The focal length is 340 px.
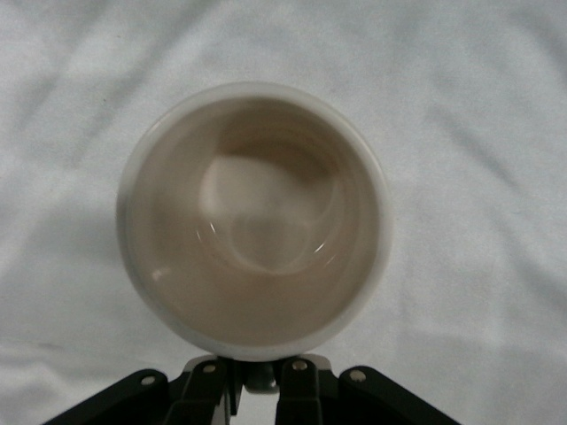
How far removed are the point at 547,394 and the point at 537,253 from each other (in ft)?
0.28

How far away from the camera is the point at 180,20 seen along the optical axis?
0.24m

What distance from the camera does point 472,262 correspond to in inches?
8.40

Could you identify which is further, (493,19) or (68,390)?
(68,390)

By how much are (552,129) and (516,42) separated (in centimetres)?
5.9

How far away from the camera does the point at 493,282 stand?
212mm

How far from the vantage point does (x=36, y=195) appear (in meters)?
0.25

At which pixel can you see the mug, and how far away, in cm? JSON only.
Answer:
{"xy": [253, 218], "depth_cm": 19.1}

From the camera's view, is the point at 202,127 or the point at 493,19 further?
the point at 493,19

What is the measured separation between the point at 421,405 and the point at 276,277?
0.335ft

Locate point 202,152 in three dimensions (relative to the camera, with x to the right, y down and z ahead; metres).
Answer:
(-0.042, -0.031, 0.171)

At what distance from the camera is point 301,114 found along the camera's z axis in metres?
0.19

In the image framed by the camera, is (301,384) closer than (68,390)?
Yes

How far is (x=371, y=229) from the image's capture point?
0.21m

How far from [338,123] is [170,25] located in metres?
0.14

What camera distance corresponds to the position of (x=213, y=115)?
0.512 ft

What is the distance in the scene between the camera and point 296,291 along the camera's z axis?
0.588 ft

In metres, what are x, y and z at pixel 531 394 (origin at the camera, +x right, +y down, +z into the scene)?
(0.150, 0.110, 0.208)
